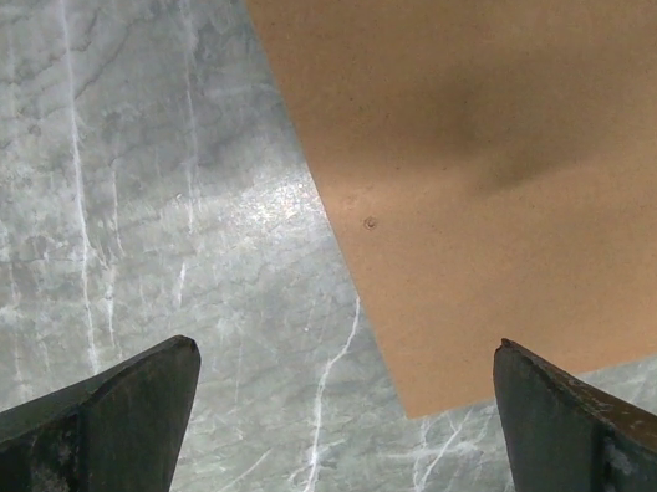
Question: How much further along its pointing direction must the tool tip go to reach the level of the brown backing board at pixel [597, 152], in centimeters?
Answer: 7.2 centimetres

Question: Do I correct left or right to get aligned with the brown backing board?
Answer: Right

